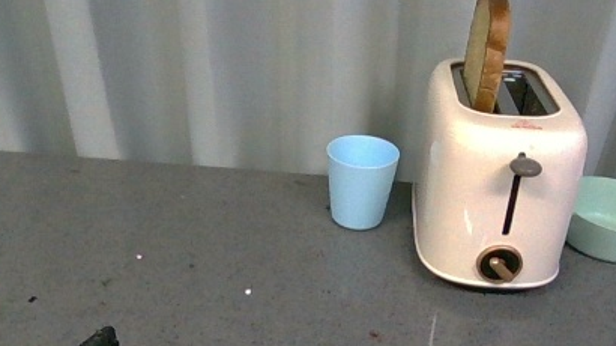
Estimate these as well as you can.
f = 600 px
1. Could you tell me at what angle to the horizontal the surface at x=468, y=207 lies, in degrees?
89 deg.
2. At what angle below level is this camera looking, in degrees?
27 deg.
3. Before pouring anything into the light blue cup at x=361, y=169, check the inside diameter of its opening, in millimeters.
70 mm.
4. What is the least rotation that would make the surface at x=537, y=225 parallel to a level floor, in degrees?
88 deg.
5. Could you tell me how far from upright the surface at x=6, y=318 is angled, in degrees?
90 deg.
